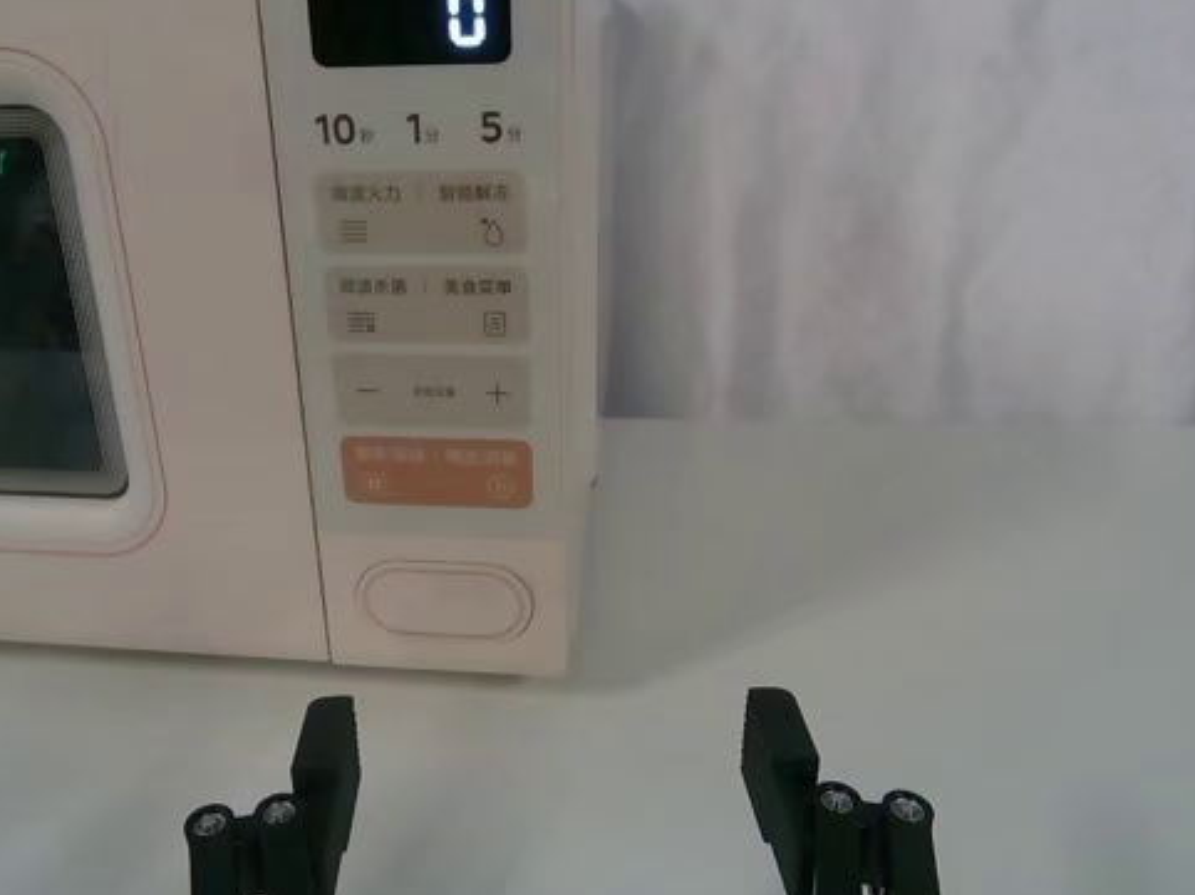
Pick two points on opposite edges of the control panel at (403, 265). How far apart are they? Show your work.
True span ~ 8.1 cm
Opposite edges: (290, 274), (574, 252)
Span in pixels = sqrt((574 - 290)**2 + (274 - 252)**2) = 285 px
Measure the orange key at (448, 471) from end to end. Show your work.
True span ~ 5.8 cm
Opposite edges: (342, 469), (531, 474)
Span in pixels = sqrt((531 - 342)**2 + (474 - 469)**2) = 189 px
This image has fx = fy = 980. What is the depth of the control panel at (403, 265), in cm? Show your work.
Depth = focal length * true span / span in pixels = 980 * 8.1 / 285 = 27.9 cm
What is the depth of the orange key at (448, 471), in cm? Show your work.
Depth = focal length * true span / span in pixels = 980 * 5.8 / 189 = 30.1 cm
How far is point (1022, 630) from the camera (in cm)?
36.3
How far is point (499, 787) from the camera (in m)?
0.30
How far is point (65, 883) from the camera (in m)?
0.27
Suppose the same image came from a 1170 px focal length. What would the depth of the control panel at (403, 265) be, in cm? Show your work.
Depth = focal length * true span / span in pixels = 1170 * 8.1 / 285 = 33.3 cm
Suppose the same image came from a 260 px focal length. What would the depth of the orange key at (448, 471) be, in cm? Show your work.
Depth = focal length * true span / span in pixels = 260 * 5.8 / 189 = 8.0 cm
